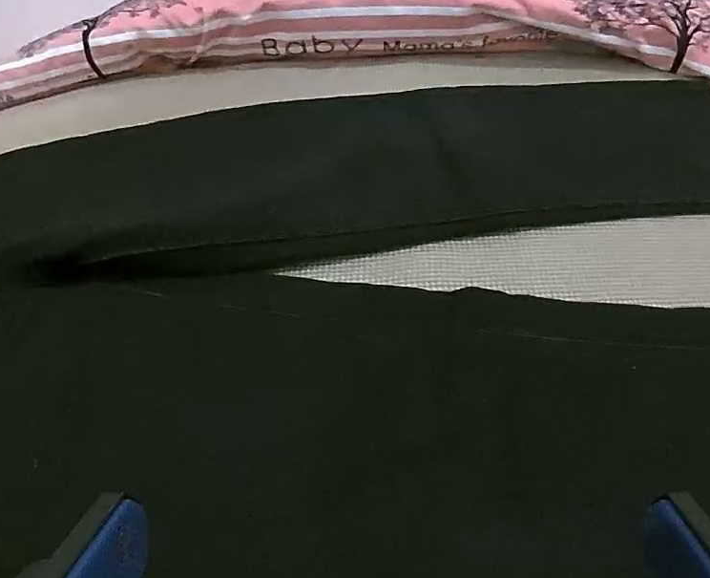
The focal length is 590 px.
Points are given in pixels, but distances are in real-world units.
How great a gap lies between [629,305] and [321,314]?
155 mm

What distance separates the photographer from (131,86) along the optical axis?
544 millimetres

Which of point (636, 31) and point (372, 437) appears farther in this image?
point (636, 31)

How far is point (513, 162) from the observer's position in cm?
36.9

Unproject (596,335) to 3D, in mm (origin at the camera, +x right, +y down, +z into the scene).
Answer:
(114, 21, 261)

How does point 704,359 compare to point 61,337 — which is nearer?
point 704,359

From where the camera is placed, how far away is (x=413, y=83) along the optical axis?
1.573ft

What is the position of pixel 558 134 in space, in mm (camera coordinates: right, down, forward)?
(143, -112, 391)

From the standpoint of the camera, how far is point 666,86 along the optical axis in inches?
17.36

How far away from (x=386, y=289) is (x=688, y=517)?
8.59 inches

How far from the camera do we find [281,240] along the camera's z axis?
1.061 feet

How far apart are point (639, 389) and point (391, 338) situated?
116mm

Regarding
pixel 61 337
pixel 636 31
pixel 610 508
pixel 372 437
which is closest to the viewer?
pixel 610 508

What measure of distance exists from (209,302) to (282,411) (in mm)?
83

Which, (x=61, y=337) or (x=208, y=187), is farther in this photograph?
(x=208, y=187)

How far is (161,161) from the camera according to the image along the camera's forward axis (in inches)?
16.47

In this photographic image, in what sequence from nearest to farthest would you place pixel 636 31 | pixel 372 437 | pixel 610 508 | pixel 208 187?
1. pixel 610 508
2. pixel 372 437
3. pixel 208 187
4. pixel 636 31

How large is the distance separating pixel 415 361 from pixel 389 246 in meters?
0.09

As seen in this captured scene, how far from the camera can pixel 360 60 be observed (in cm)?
52.3

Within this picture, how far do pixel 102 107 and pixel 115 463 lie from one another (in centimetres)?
40.6

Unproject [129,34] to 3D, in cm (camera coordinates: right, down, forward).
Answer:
(-22.4, -25.1, 51.3)

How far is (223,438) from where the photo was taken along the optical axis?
0.24 meters

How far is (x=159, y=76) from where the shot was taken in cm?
55.0
